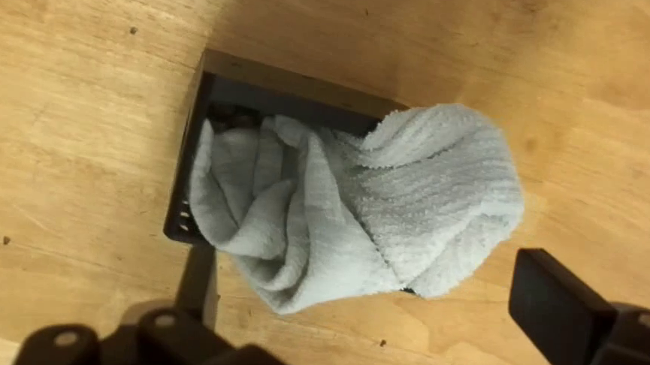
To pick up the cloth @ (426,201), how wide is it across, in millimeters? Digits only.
72
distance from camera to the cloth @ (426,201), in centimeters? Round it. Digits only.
24
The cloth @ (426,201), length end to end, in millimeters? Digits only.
142
